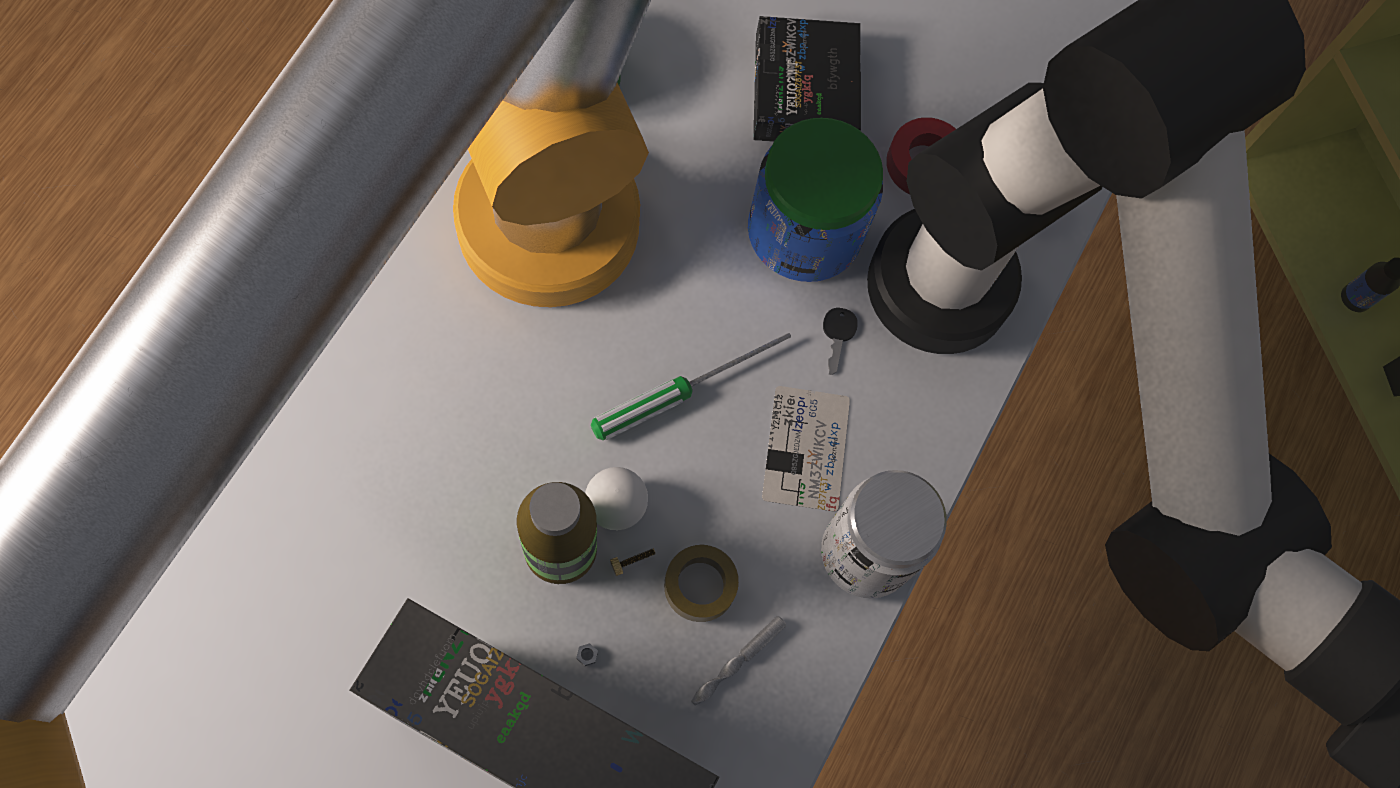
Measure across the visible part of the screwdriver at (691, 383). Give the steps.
True span ~ 16.0 cm
Endpoints: (593, 432), (790, 335)
Span in pixels = sqrt((790 - 593)**2 + (432 - 335)**2) = 220 px
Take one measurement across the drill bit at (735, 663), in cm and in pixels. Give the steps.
True span ~ 8.1 cm
Endpoints: (693, 703), (782, 620)
Span in pixels = sqrt((782 - 693)**2 + (703 - 620)**2) = 122 px
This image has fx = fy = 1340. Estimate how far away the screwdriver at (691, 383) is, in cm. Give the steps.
Distance = focal length * true span / span in pixels = 1340 * 16.0 / 220 = 97.5 cm
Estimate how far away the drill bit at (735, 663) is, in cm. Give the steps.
Distance = focal length * true span / span in pixels = 1340 * 8.1 / 122 = 89.0 cm
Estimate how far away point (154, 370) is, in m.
0.520
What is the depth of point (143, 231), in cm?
196.2
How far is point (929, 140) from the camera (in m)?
1.026
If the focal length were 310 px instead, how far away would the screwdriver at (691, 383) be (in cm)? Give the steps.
Distance = focal length * true span / span in pixels = 310 * 16.0 / 220 = 22.5 cm
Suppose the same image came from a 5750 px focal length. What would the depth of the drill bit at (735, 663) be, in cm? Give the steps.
Distance = focal length * true span / span in pixels = 5750 * 8.1 / 122 = 381.8 cm
